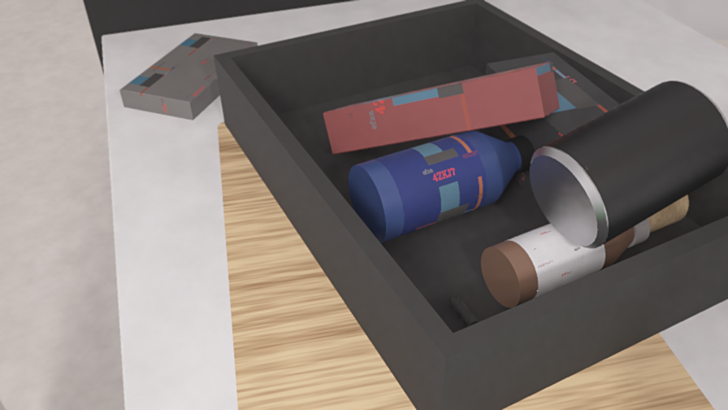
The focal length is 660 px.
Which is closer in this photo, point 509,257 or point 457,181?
point 509,257

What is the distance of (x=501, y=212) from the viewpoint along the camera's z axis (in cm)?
54.8

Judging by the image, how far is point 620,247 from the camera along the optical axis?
1.546ft

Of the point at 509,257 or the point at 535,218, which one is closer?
the point at 509,257

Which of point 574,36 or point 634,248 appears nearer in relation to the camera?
point 634,248

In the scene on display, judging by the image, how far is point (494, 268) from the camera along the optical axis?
461mm

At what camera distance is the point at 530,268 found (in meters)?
0.44

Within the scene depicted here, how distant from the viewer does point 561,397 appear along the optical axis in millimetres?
411

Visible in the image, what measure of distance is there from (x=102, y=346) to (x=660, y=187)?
1.41 meters

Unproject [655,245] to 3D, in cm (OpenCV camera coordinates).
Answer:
(22.6, 3.1, 51.5)

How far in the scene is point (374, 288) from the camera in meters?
0.41

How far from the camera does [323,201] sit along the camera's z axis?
1.472 ft

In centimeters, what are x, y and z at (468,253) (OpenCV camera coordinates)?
(8.0, 3.7, 51.0)

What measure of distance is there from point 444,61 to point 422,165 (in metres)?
0.28

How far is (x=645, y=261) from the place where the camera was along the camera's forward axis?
39.6 cm

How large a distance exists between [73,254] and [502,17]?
147.0 cm

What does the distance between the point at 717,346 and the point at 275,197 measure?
0.35m
